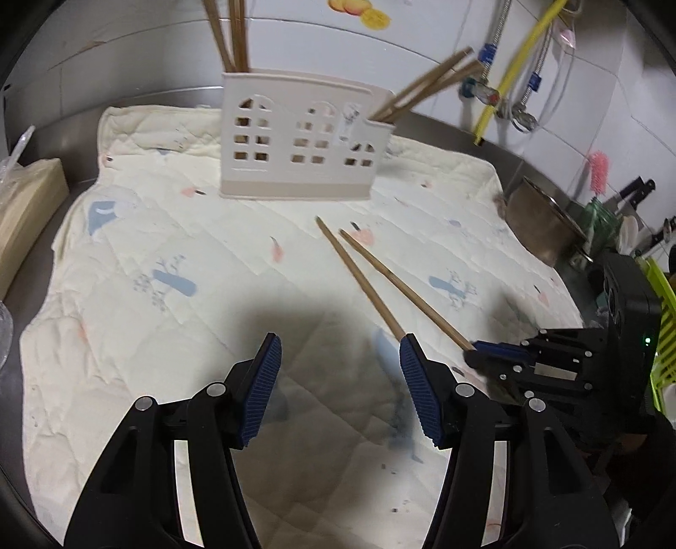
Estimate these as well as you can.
Guess how far the metal pot near column 541, row 228 is from the lens. (in cm) Return JSON. -> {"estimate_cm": 33.6}
what is distance of the spot at column 538, row 280 to the camera
(in cm) Return JSON. -> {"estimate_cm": 31.2}
How far away does the spot at column 262, row 486 sit from the point where this was shot? (in cm) Return JSON. -> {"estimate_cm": 10.2}
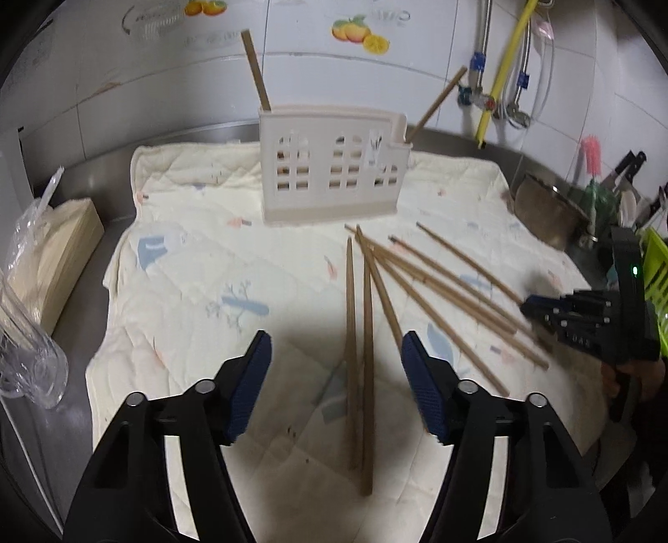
Guess how far the cream quilted cloth near column 188, row 267 is from the lens. (in cm) Return JSON. -> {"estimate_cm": 24.2}
what is distance of the loose brown wooden chopsticks near column 425, row 277 to the camera
(in cm) Return JSON. -> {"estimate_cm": 26.2}
How far away does the spot at column 319, row 417 sit from the point where this was shot? (in cm) Return JSON. -> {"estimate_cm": 15.6}
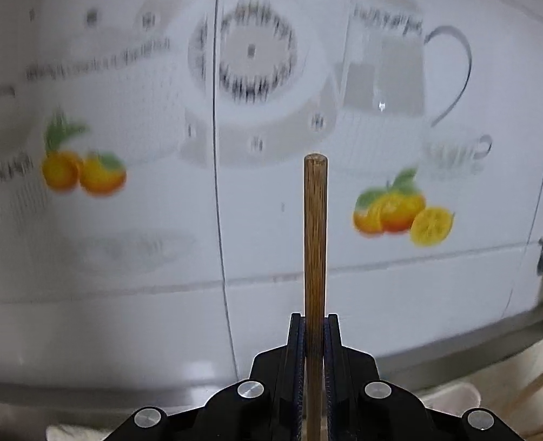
Guess how far the spot at column 109, row 71 is from the lens. (in cm) Return JSON. -> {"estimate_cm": 17.7}
what is distance of the spot at column 527, row 252 to the camera
(in cm) Return JSON. -> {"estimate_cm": 30.1}
How far away does the spot at column 388, row 369 sit from the point where this was shot? (in cm) Return JSON. -> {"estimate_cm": 29.1}
